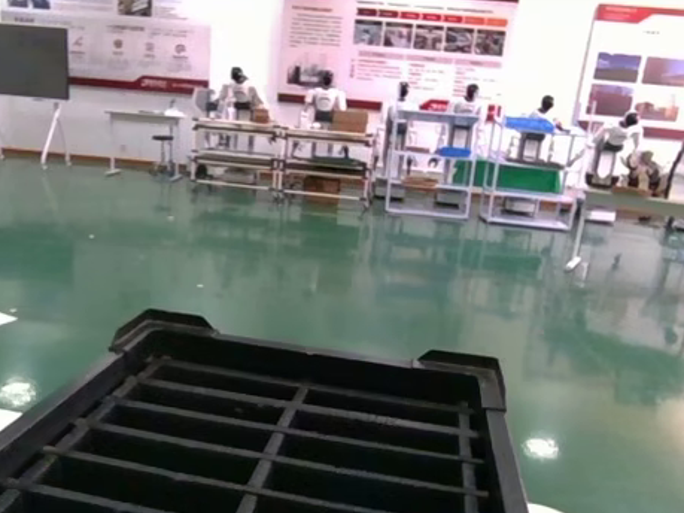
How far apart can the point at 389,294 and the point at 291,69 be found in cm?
424.2

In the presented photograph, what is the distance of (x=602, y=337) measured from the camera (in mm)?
3386

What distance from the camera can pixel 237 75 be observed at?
6898mm

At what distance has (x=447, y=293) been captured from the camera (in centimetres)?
397.8

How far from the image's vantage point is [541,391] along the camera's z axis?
2573mm

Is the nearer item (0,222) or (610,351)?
(610,351)

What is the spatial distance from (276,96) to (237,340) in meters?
6.98

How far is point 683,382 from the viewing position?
284.9cm

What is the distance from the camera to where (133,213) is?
17.492 feet

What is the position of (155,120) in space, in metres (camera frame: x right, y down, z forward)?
(-2.310, -1.685, 7.207)

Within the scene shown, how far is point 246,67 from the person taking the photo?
7151 millimetres

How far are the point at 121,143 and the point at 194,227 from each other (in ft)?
9.68

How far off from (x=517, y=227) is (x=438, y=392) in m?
6.50

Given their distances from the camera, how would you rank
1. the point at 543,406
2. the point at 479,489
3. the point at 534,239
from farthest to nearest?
the point at 534,239, the point at 543,406, the point at 479,489

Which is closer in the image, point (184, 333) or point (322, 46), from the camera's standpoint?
point (184, 333)

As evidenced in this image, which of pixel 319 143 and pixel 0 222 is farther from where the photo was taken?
pixel 319 143

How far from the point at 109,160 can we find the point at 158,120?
2.934ft

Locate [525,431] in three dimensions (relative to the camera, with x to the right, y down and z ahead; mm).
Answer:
(685, 658, 2190)

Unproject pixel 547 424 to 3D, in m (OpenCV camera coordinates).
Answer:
(0.798, 0.653, 2.277)

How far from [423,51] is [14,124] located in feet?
17.00

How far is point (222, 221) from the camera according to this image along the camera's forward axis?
547.1cm

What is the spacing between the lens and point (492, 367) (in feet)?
1.68

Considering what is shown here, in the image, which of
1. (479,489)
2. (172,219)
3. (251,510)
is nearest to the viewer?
(251,510)
